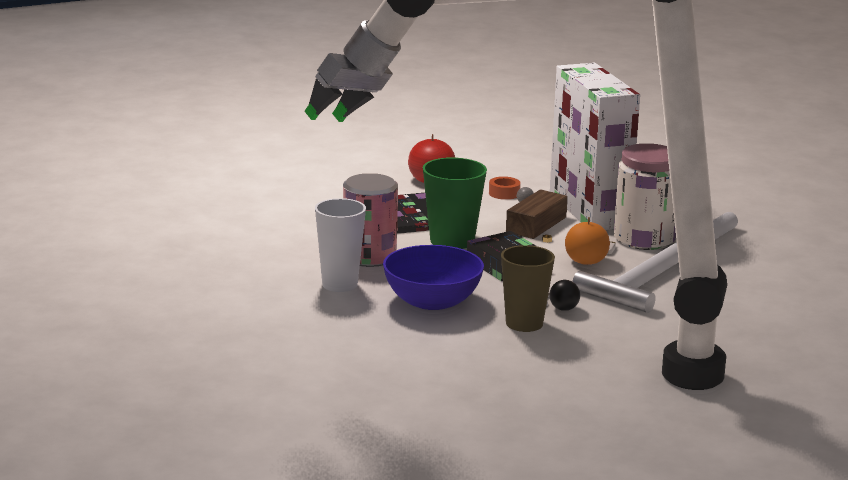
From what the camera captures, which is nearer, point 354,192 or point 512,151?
point 354,192

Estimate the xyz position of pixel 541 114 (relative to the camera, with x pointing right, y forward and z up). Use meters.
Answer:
(0.200, 2.968, 0.213)

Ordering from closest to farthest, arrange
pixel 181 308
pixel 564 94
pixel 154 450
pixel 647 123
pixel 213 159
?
pixel 154 450 → pixel 181 308 → pixel 564 94 → pixel 213 159 → pixel 647 123

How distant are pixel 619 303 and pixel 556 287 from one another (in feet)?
0.302

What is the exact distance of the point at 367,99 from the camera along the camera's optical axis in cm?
206.9

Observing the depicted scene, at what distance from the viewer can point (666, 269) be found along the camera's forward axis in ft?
7.738

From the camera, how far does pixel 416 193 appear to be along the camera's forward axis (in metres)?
2.585

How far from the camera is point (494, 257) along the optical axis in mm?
2325

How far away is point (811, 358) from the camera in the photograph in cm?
213.3

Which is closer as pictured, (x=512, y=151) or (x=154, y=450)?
(x=154, y=450)

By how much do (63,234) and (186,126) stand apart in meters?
0.481

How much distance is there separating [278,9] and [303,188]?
1.008 meters

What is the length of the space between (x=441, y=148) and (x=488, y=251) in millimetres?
322

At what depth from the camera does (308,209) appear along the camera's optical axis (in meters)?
2.543

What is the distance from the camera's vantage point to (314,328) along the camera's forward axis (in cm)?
217.6

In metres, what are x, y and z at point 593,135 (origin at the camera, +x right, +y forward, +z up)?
(0.237, 2.447, 0.146)

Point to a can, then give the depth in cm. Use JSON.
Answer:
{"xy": [376, 214], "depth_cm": 232.4}

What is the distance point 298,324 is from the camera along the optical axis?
7.171ft
